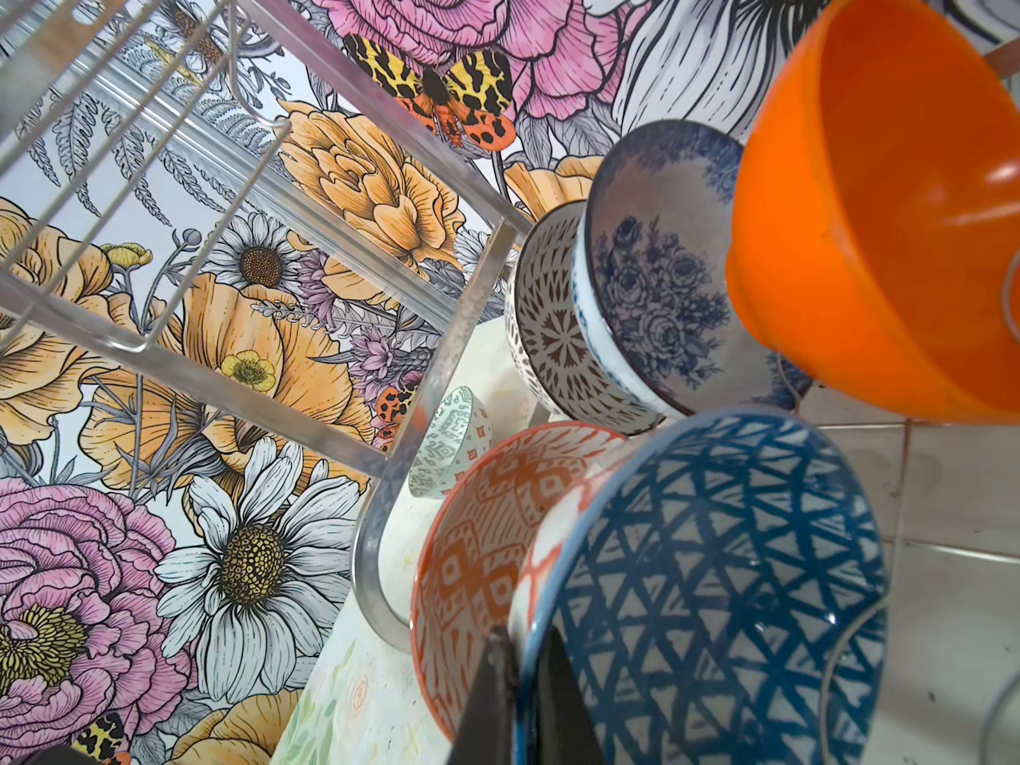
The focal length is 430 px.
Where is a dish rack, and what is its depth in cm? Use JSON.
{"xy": [62, 46], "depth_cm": 15.5}
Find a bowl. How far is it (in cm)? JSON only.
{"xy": [913, 104], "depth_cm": 12.5}
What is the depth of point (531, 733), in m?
0.074
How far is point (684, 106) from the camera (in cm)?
28.1
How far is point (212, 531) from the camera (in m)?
0.588
